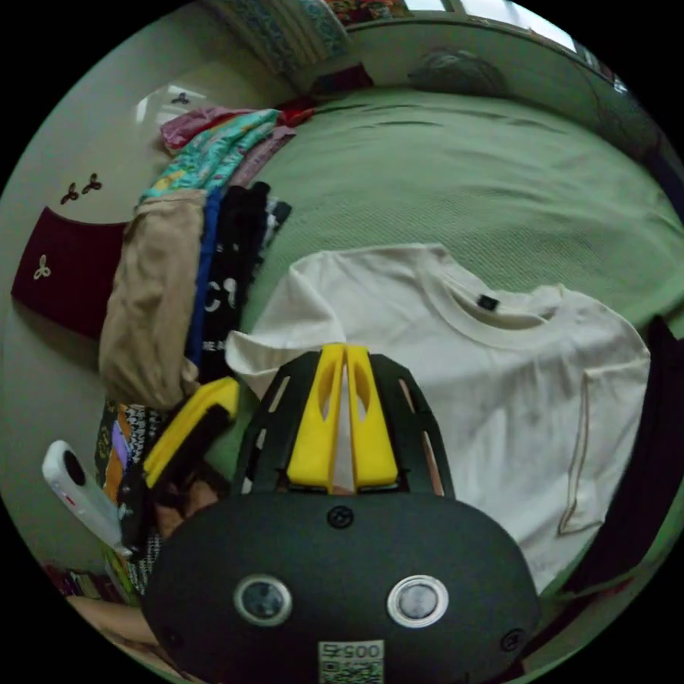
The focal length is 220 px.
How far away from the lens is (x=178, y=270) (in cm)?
25.2

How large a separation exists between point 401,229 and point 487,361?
22.4 centimetres

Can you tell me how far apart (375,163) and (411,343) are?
41.5cm

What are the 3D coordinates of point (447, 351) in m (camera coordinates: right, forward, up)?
(0.118, 0.222, -0.009)

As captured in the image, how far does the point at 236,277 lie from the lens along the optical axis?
0.970 feet

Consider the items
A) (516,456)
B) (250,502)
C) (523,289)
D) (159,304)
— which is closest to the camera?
(250,502)

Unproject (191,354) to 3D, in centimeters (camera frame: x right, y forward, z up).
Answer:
(-22.6, 27.8, -1.5)

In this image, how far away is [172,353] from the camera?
0.251 meters

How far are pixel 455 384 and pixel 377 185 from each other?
0.374 meters

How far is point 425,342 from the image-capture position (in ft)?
0.777

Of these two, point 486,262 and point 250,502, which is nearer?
point 250,502

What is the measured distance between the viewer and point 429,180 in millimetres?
313

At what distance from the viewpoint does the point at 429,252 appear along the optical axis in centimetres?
25.7

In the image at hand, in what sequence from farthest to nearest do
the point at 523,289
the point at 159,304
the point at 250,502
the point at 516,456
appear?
the point at 159,304 → the point at 523,289 → the point at 516,456 → the point at 250,502

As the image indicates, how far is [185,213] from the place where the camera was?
0.257 metres

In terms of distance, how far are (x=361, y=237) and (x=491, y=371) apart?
26.1 centimetres

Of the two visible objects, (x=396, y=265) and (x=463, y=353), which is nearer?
(x=463, y=353)

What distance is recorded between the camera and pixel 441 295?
240 mm

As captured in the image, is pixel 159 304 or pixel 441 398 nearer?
pixel 441 398

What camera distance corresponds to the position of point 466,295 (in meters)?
0.228

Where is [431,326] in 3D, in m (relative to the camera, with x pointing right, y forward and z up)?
(0.104, 0.240, 0.019)

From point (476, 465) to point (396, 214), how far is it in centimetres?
36.5

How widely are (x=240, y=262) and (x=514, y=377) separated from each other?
15.59 inches
